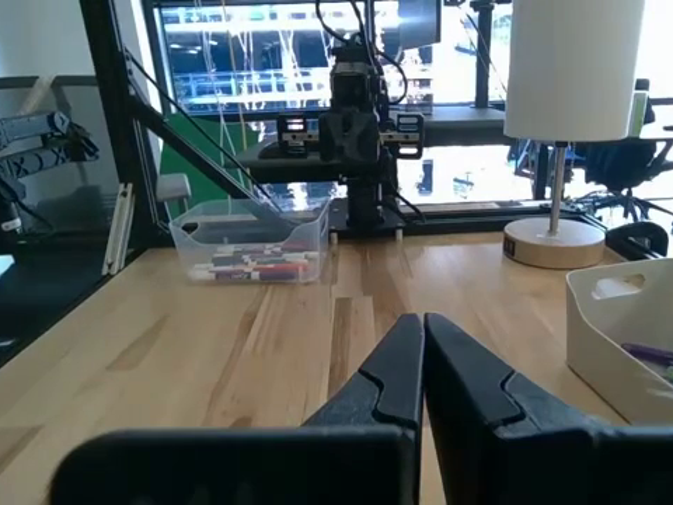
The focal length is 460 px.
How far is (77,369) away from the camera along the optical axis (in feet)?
1.483

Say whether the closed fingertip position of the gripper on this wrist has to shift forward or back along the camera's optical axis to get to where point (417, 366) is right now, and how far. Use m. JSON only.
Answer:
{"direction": "back", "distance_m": 0.032}

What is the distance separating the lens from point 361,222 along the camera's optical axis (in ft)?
2.461

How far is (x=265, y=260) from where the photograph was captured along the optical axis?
0.602 m

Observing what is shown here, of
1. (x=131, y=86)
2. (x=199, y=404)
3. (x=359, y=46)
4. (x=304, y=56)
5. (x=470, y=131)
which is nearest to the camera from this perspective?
(x=199, y=404)

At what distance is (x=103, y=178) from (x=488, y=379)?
1887 millimetres

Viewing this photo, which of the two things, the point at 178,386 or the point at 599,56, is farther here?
the point at 599,56

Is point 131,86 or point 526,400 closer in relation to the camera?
point 526,400

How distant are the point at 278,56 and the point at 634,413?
375.2 cm

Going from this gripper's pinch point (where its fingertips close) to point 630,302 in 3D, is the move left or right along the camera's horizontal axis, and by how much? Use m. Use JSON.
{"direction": "right", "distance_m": 0.259}

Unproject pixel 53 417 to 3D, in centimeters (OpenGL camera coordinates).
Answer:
(-22.7, -13.3, -38.8)

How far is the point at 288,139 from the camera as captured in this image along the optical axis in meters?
0.585

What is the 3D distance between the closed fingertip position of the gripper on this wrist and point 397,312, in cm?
40.7

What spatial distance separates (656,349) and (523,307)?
13.8 cm

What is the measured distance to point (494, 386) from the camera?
67mm

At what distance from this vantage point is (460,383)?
0.226ft

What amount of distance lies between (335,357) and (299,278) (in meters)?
0.187

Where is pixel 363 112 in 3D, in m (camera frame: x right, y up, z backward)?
(0.034, 0.170, -0.551)

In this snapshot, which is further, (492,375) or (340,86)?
(340,86)

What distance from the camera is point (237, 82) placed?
145.27 inches

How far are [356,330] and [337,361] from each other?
0.190 ft

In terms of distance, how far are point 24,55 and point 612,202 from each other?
3.510 metres

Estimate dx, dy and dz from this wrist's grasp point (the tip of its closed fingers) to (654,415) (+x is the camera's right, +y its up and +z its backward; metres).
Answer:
(0.198, -0.095, -0.183)

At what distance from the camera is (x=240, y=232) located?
751mm

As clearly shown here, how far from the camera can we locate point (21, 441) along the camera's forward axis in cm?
36.5

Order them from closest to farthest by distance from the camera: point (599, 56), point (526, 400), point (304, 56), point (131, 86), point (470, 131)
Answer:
point (526, 400) < point (599, 56) < point (131, 86) < point (470, 131) < point (304, 56)

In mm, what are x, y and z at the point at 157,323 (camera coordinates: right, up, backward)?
(-198, -79, -529)
